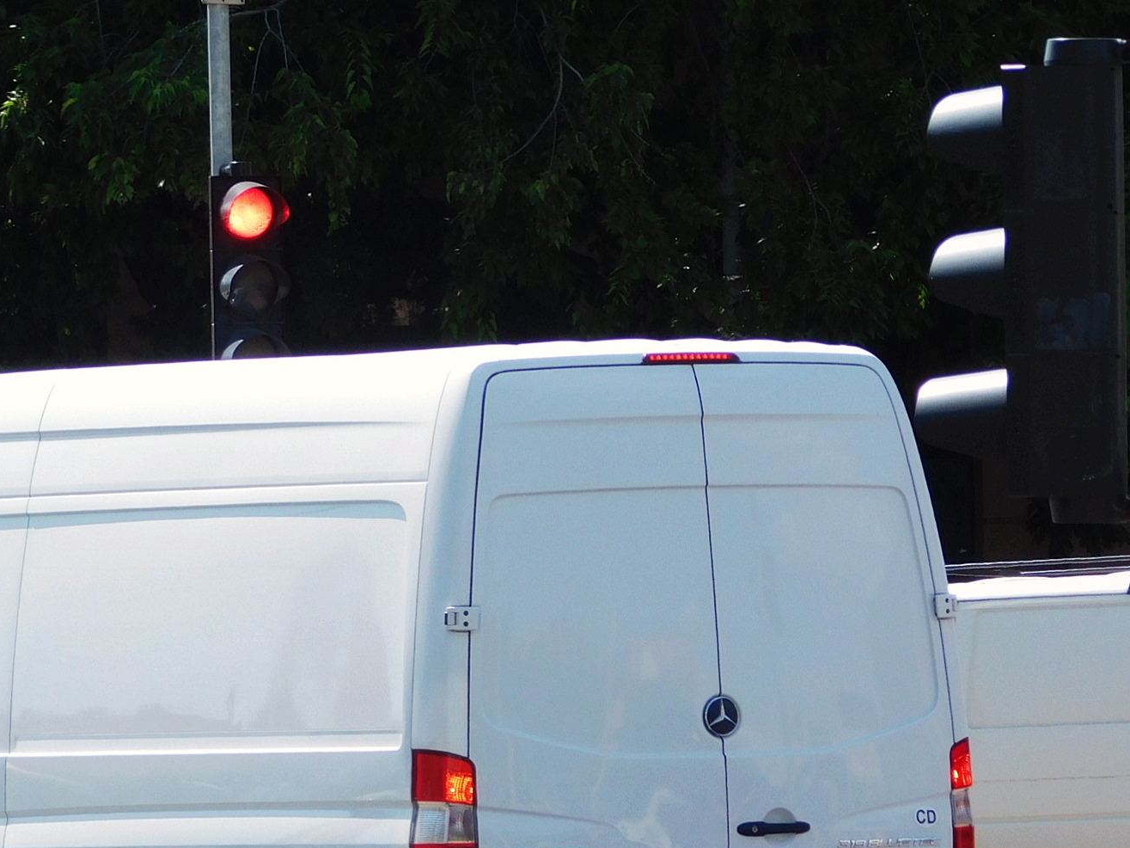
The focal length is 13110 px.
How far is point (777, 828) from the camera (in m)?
40.581
